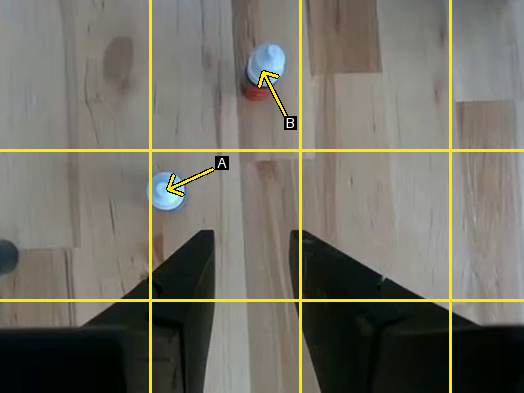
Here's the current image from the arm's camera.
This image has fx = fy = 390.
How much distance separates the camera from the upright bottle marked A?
175 mm.
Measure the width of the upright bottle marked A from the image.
18 mm.
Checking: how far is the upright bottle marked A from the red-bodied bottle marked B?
72 mm.
